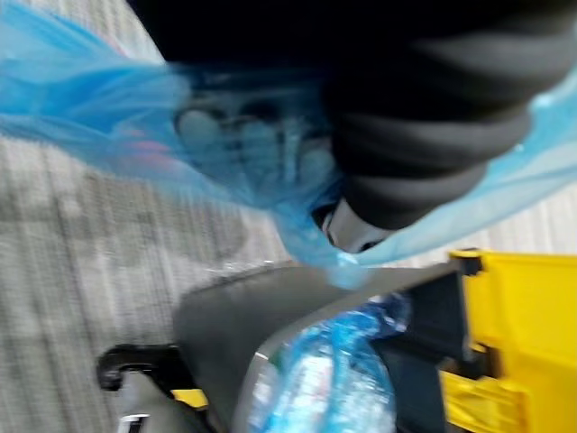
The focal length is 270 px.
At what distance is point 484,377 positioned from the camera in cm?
29.6

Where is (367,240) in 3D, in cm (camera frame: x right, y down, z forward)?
(2.2, 0.5, 8.5)

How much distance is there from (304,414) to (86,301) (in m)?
0.38

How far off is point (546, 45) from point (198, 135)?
0.299 ft

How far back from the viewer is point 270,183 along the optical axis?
107mm

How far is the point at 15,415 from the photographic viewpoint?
383 millimetres

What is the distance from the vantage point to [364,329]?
0.38 meters

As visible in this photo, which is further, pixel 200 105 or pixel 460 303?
pixel 460 303

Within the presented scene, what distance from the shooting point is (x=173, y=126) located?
0.339 feet

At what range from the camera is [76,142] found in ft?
0.49

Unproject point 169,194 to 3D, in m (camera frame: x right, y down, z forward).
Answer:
(-0.235, -0.055, 0.504)

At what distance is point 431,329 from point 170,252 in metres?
0.43

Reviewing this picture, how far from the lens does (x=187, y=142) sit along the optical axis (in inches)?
4.09

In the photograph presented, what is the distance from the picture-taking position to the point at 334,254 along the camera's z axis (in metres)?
0.11

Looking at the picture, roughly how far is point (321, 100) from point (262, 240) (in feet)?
1.73

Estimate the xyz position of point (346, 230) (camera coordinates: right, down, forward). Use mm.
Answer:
(16, 2, 87)

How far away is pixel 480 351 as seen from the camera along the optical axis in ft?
1.00

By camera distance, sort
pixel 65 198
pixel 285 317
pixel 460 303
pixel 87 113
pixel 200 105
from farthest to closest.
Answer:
pixel 65 198, pixel 460 303, pixel 285 317, pixel 87 113, pixel 200 105

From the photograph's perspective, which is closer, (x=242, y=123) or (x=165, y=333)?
(x=242, y=123)

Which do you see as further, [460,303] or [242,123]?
[460,303]

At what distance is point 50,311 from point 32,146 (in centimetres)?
25.4

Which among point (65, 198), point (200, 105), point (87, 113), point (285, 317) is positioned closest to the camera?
point (200, 105)
